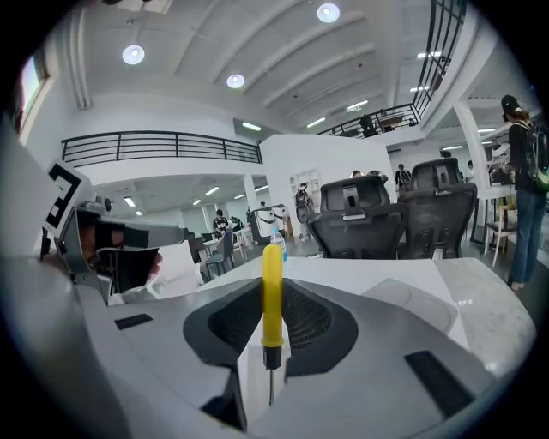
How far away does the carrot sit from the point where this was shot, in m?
No carrot in view
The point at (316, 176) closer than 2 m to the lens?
Nope
